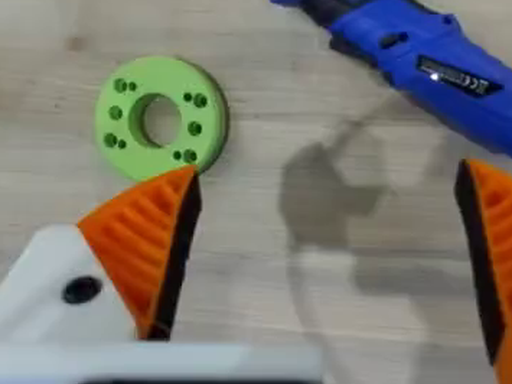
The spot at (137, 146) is twenty millimetres above the table.
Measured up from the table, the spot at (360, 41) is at thirty-three millimetres.
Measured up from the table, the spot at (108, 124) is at twenty-one millimetres.
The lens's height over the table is three hundred sixty-three millimetres.
